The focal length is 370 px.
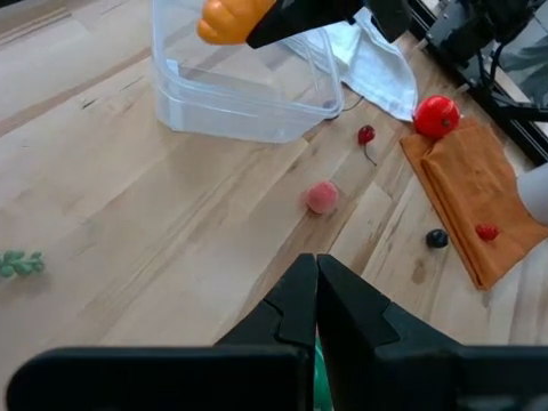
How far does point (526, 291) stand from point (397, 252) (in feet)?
0.806

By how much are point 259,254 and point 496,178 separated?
44.4 cm

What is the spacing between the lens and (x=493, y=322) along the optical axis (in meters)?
0.454

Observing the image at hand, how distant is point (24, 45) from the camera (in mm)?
320

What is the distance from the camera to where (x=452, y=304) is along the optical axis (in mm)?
432

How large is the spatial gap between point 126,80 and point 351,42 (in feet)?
1.083

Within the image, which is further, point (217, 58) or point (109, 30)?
point (217, 58)

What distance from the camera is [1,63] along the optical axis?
30.5 centimetres

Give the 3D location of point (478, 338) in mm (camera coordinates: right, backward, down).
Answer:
(247, -431, 160)

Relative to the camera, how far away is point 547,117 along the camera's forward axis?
621 mm

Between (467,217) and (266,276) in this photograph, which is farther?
(467,217)

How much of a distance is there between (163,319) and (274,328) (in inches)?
9.77

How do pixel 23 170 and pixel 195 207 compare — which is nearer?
pixel 23 170

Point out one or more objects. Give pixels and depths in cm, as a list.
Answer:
- orange toy fruit (231, 18): 28.9 cm

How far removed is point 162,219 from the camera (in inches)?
12.42

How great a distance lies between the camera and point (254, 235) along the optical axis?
34.8 centimetres

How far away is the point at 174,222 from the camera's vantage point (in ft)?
1.048

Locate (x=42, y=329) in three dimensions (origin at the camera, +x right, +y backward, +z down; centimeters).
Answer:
(-15.5, -25.1, 8.3)
